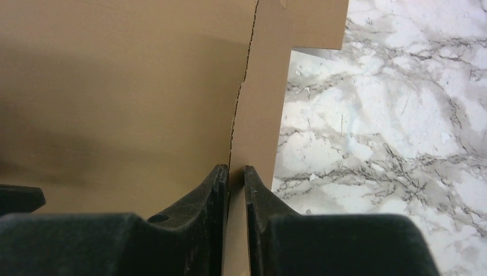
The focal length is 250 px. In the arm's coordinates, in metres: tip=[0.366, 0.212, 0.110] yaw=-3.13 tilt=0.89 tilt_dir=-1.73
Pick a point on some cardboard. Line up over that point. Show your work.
Cardboard: at (131, 111)
Spot straight below the gripper: (236, 171)
Offset right in the picture ≈ -0.079 m
Offset up in the picture ≈ 0.045 m
Picture right, in the arm's axes = (cos(yaw), sin(yaw)) = (cos(-3.13), sin(-3.13)) = (-1.000, -0.012)
Picture up, in the arm's axes = (-sin(yaw), cos(yaw)) = (0.012, -1.000)
Move = offset right × picture right + offset up × picture up = -0.079 × (-1.000, -0.012) + 0.045 × (0.012, -1.000) = (0.080, -0.044) m
Goal = tip + move = (0.366, 0.212) + (0.080, -0.044) = (0.446, 0.168) m
Length of the move = √(0.080² + (-0.044)²) = 0.091 m
Lined up to begin with (within 0.02 m)? 0.091 ≥ 0.02, so no
